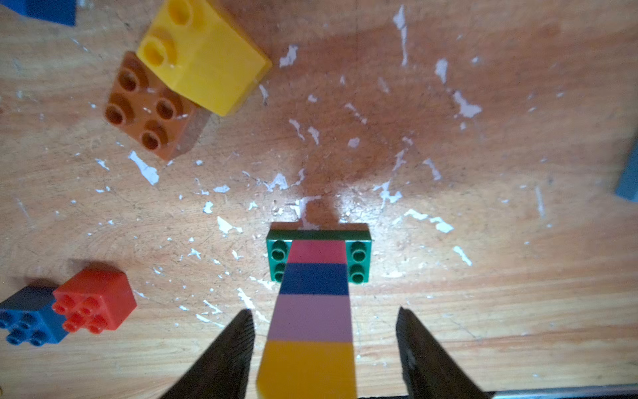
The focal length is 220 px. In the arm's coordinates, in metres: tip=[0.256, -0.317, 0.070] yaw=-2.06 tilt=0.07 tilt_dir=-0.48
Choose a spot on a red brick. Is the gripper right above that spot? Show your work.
Red brick: at (93, 300)
Going straight down, the gripper lands at: (322, 319)
Gap right in the picture ≈ -0.149 m
Gap up in the picture ≈ -0.032 m, ignoring height (the point only appears above the landing spot because of the viewpoint)
Picture right, in the arm's axes = (cos(yaw), sin(yaw)) = (cos(-2.06), sin(-2.06)) = (-0.470, -0.883)
Picture up, in the arm's axes = (-sin(yaw), cos(yaw)) = (0.883, -0.470)
Move = gap right * picture right + gap up * picture up = -0.149 * (-0.470, -0.883) + (-0.032) * (0.883, -0.470) = (0.042, 0.147) m
Target = tip + move = (0.256, -0.317) + (0.042, 0.147) = (0.298, -0.170) m
Distance to move = sqrt(0.042^2 + 0.147^2) = 0.153 m
Lined up (within 0.02 m)? 0.153 >= 0.02, so no
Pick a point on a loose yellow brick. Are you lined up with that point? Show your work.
Loose yellow brick: at (203, 55)
Going straight down, the gripper lands at: (322, 319)
Gap right in the picture ≈ -0.043 m
Gap up in the picture ≈ 0.096 m
Picture right, in the arm's axes = (cos(yaw), sin(yaw)) = (cos(-2.06), sin(-2.06)) = (-0.470, -0.883)
Picture up, in the arm's axes = (-sin(yaw), cos(yaw)) = (0.883, -0.470)
Move = gap right * picture right + gap up * picture up = -0.043 * (-0.470, -0.883) + 0.096 * (0.883, -0.470) = (0.105, -0.007) m
Target = tip + move = (0.256, -0.317) + (0.105, -0.007) = (0.361, -0.324) m
Distance to move = sqrt(0.105^2 + (-0.007)^2) = 0.105 m
Lined up (within 0.02 m)? 0.105 >= 0.02, so no
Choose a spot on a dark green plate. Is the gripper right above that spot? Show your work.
Dark green plate: at (359, 262)
Going straight down, the gripper lands at: (322, 319)
Gap right in the picture ≈ 0.023 m
Gap up in the picture ≈ -0.006 m, ignoring height (the point only appears above the landing spot because of the viewpoint)
Picture right, in the arm's axes = (cos(yaw), sin(yaw)) = (cos(-2.06), sin(-2.06)) = (-0.470, -0.883)
Picture up, in the arm's axes = (-sin(yaw), cos(yaw)) = (0.883, -0.470)
Move = gap right * picture right + gap up * picture up = 0.023 * (-0.470, -0.883) + (-0.006) * (0.883, -0.470) = (-0.016, -0.017) m
Target = tip + move = (0.256, -0.317) + (-0.016, -0.017) = (0.240, -0.334) m
Distance to move = sqrt((-0.016)^2 + (-0.017)^2) = 0.023 m
Lined up (within 0.02 m)? 0.023 >= 0.02, so no
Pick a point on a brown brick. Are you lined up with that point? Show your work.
Brown brick: at (148, 107)
Going straight down, the gripper lands at: (322, 319)
Gap right in the picture ≈ -0.075 m
Gap up in the picture ≈ 0.079 m
Picture right, in the arm's axes = (cos(yaw), sin(yaw)) = (cos(-2.06), sin(-2.06)) = (-0.470, -0.883)
Picture up, in the arm's axes = (-sin(yaw), cos(yaw)) = (0.883, -0.470)
Move = gap right * picture right + gap up * picture up = -0.075 * (-0.470, -0.883) + 0.079 * (0.883, -0.470) = (0.105, 0.029) m
Target = tip + move = (0.256, -0.317) + (0.105, 0.029) = (0.361, -0.288) m
Distance to move = sqrt(0.105^2 + 0.029^2) = 0.109 m
Lined up (within 0.02 m)? 0.109 >= 0.02, so no
